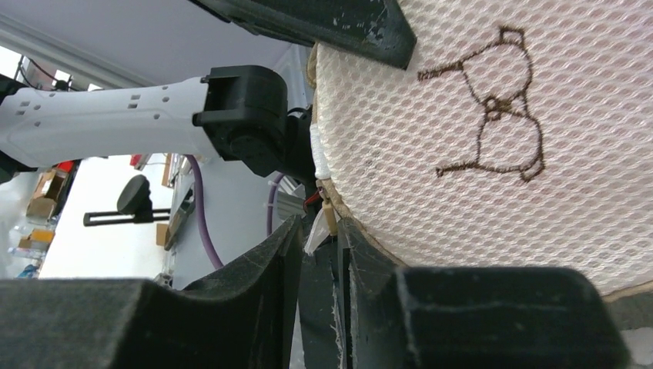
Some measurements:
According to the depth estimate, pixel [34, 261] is 236.4 cm from the camera.
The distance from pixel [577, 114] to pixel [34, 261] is 321.4 cm.
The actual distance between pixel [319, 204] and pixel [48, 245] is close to 298.2 cm.
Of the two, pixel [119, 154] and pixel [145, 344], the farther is pixel [119, 154].
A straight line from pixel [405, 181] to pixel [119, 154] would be 30.1 cm long.
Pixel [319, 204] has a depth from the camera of 37.3 cm.
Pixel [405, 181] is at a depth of 13.9 cm.
